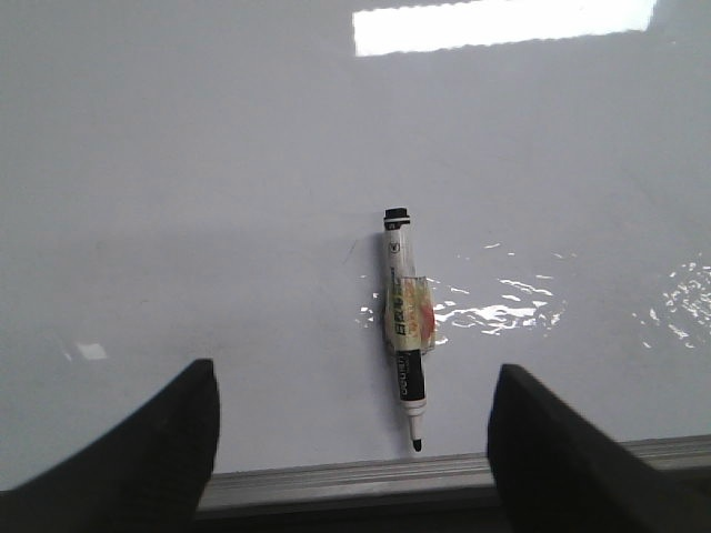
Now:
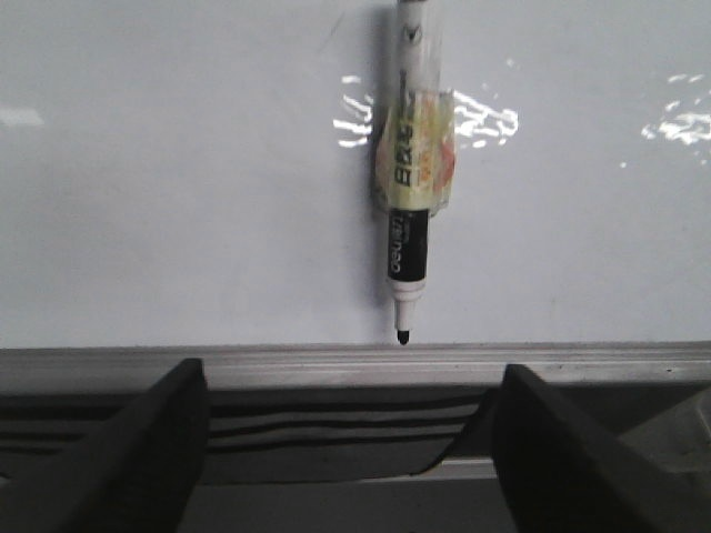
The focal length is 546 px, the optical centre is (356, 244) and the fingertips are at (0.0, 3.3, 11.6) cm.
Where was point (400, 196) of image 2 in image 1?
[400, 342]
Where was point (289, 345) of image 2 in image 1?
[340, 464]
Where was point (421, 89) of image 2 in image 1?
[403, 276]
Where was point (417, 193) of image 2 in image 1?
[410, 339]
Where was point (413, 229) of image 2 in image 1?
[411, 363]
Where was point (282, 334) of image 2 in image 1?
[334, 455]
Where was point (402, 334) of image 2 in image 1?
[416, 443]
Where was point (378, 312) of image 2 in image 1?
[400, 433]
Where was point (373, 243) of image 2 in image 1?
[390, 381]
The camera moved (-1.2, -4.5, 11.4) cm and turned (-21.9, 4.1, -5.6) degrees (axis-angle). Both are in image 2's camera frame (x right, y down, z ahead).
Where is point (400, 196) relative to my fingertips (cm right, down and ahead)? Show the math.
In image 1: (400, 342)
Lens distortion: small
Corrected for the turn = (400, 342) rotated by (21.9, -4.1, 5.6) degrees = (361, 133)
Disparity in y = 133 - 196 = -63 px
Pixels from centre = 133 - 244 = -111 px
Depth = (focal length * move down - pixels from centre * move ahead) / disparity = (546 * (-4.5) - (-111) * 11.4) / (-63) = (-2457 - (-1265.4)) / (-63) = -1191.6 / (-63) = 18.9 cm
Right of the camera = (x - centre x) * depth / focal length = (400 - 356) * 18.9 / 546 = 1.5 cm
Down from the camera = (y - centre y) * depth / focal length = (196 - 244) * 18.9 / 546 = -1.7 cm
From the fingertips = (right, down, depth) - fingertips = (1.5, -1.7, 18.9) - (0.0, 3.3, 11.6) = (1.5, -5.0, 7.3) cm
Is that point where the fingertips would close? no
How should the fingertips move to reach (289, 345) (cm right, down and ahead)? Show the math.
In image 1: (340, 464)
Lens distortion: small
Corrected for the turn = (340, 464) rotated by (21.9, -4.1, 5.6) degrees = (293, 241)
Disparity in y = 241 - 345 = -104 px
Pixels from centre = 241 - 244 = -3 px
Depth = (focal length * move down - pixels from centre * move ahead) / disparity = (546 * (-4.5) - (-3) * 11.4) / (-104) = (-2457 - (-34.2)) / (-104) = -2422.8 / (-104) = 23.3 cm
Right of the camera = (x - centre x) * depth / focal length = (289 - 356) * 23.3 / 546 = -2.9 cm
Down from the camera = (y - centre y) * depth / focal length = (345 - 244) * 23.3 / 546 = 4.3 cm
From the fingertips = (right, down, depth) - fingertips = (-2.9, 4.3, 23.3) - (0.0, 3.3, 11.6) = (-2.9, 1.0, 11.7) cm
Is that point where the fingertips would close? no
